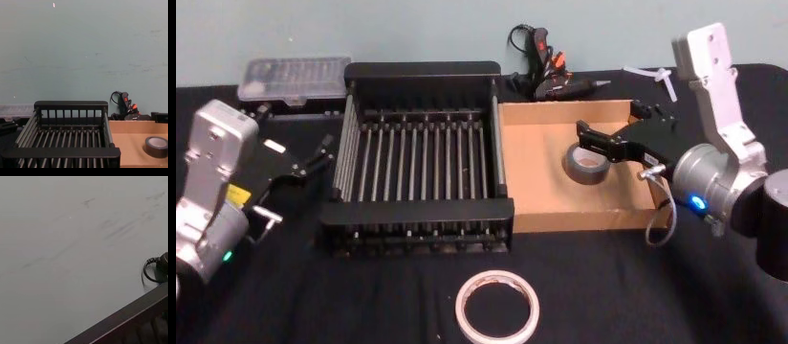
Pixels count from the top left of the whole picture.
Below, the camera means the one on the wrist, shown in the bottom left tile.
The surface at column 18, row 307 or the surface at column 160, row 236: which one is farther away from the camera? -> the surface at column 160, row 236
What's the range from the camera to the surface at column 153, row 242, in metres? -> 0.508 meters
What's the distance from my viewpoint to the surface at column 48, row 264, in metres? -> 0.421 meters
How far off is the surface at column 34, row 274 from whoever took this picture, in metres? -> 0.413 meters
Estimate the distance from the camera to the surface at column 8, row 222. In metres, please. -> 0.384 meters
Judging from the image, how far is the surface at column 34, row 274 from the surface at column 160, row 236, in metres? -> 0.225 meters
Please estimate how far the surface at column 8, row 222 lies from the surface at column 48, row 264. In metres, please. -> 0.082 meters
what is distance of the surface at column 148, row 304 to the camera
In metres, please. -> 0.396 meters
